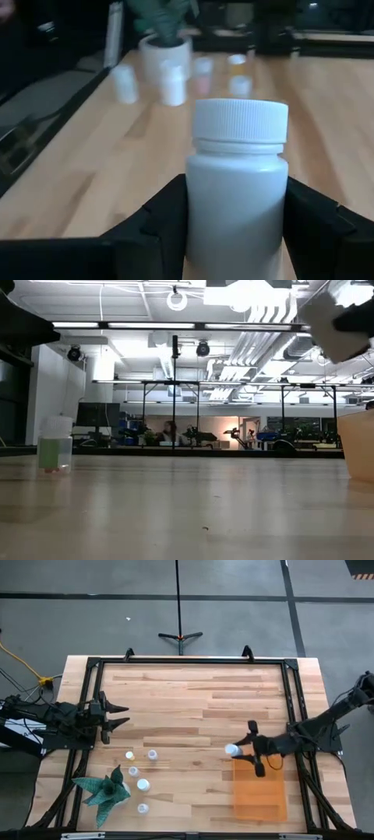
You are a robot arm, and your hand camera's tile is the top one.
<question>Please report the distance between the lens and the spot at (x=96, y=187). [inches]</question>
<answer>Somewhere near 12.4 inches.</answer>
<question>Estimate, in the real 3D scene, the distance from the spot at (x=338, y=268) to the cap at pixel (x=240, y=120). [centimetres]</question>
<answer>Straight line: 4.9 centimetres.</answer>
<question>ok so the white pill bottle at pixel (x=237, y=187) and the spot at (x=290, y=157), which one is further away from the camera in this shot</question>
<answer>The more distant is the spot at (x=290, y=157).</answer>
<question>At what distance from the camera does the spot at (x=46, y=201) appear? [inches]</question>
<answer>Roughly 12.0 inches from the viewpoint.</answer>
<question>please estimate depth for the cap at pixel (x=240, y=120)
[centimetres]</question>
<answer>It's roughly 8.2 centimetres from the lens.</answer>
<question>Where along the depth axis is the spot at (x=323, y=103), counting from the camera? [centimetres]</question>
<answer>That's 43.1 centimetres.</answer>
